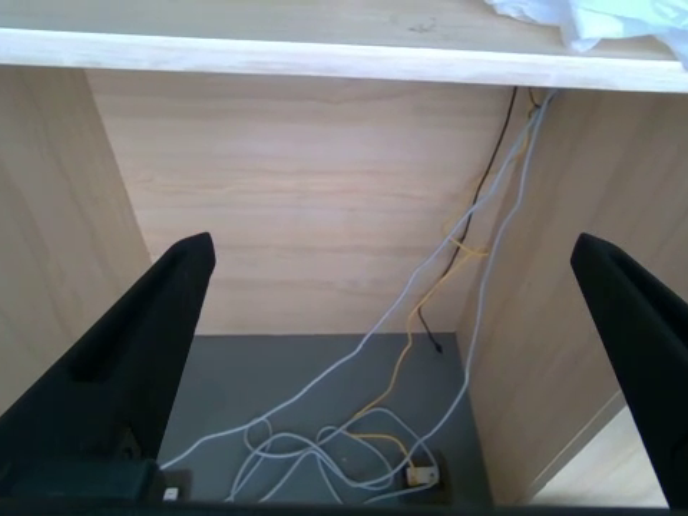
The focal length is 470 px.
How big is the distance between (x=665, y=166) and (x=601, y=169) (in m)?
0.12

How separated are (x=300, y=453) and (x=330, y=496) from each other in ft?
0.36

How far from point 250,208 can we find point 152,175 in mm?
185

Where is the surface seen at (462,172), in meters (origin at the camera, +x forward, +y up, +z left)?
(0.911, 0.161, -0.229)

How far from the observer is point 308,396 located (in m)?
1.15

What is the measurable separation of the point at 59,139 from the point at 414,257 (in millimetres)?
695

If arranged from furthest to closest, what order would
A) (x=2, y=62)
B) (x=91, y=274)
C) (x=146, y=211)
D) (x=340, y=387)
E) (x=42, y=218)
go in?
(x=340, y=387) → (x=146, y=211) → (x=91, y=274) → (x=42, y=218) → (x=2, y=62)

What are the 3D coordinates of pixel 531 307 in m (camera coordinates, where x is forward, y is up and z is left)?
(0.842, -0.090, -0.337)

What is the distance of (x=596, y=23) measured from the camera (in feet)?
0.79

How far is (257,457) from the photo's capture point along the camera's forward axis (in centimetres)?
106.2

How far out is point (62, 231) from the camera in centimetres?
70.1

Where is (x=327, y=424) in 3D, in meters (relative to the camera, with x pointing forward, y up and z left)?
(1.109, -0.390, 0.034)

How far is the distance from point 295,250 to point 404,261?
244 mm

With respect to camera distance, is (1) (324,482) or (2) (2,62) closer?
(2) (2,62)

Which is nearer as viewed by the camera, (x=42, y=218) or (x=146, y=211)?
(x=42, y=218)

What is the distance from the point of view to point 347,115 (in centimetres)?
82.5

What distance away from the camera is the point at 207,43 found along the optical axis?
236 millimetres

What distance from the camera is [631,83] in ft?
0.82

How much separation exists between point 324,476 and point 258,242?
0.53 meters

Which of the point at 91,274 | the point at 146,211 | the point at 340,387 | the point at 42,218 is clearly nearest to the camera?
the point at 42,218

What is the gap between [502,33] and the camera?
0.26 m

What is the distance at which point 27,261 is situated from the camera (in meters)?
0.62

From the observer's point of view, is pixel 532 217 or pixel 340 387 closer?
pixel 532 217
